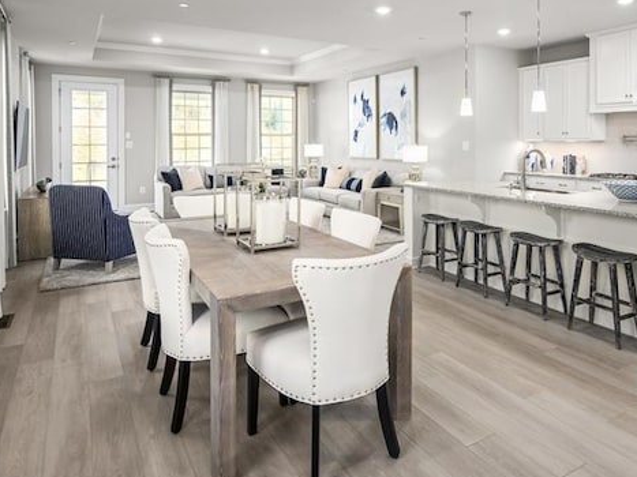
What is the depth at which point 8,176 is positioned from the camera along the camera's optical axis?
599 centimetres

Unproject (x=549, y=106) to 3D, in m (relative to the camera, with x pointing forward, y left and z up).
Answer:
(6.61, -2.97, 1.70)

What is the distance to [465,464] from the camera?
2.16 meters

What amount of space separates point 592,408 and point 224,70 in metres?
8.69

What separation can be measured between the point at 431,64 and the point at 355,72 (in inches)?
92.1

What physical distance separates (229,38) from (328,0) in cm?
380

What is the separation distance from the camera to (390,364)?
2.50 meters

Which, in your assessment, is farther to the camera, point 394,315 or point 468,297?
point 468,297

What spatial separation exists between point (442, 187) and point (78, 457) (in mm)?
3728

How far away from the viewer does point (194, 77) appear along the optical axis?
10.2 meters

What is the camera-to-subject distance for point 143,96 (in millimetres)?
9951

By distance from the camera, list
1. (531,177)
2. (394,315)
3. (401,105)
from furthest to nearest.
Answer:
(401,105) → (531,177) → (394,315)

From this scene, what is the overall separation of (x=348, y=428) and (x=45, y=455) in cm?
127

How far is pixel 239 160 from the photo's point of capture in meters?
10.9

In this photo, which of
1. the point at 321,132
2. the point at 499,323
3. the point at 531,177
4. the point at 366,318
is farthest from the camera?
the point at 321,132

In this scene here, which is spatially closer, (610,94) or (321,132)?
(610,94)

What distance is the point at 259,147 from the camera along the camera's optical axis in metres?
10.8

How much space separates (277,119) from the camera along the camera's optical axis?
1102 centimetres

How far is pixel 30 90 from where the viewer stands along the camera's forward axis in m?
8.73

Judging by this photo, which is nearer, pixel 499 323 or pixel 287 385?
pixel 287 385

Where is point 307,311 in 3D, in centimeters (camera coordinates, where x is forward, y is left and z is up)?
(193, 4, -26)

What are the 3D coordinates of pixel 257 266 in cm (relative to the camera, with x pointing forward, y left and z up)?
(242, 27, -12)

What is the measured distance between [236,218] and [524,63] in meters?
5.65
